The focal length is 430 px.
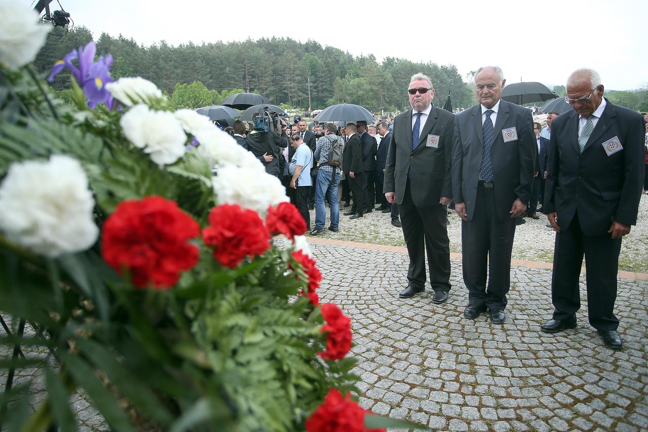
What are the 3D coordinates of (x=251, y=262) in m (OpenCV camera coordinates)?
(-0.23, 0.14, 1.32)

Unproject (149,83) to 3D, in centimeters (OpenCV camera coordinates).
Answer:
(-59, -45, 145)

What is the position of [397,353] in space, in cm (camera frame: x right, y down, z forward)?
(63, 117, 361)

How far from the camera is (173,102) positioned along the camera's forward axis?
162 cm

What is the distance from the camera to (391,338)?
12.8ft

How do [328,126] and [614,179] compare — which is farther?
[328,126]

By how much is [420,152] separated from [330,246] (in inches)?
122

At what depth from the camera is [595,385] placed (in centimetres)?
306

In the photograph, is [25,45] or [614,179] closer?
[25,45]

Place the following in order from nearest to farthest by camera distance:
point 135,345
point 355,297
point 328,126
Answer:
1. point 135,345
2. point 355,297
3. point 328,126

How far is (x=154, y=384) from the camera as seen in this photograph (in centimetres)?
89

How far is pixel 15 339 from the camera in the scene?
3.20 ft

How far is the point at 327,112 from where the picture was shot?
1140 cm

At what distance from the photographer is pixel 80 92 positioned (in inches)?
54.1

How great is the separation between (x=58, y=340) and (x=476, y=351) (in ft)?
11.1

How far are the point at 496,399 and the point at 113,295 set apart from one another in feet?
9.14

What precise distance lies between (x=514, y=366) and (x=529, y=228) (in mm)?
5632

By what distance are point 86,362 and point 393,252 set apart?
5.95 metres

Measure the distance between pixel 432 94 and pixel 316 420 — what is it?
13.9 ft

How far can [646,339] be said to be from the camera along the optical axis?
374cm

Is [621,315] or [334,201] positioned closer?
[621,315]

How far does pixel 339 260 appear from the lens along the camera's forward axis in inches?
253

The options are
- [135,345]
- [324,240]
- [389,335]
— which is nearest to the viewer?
[135,345]
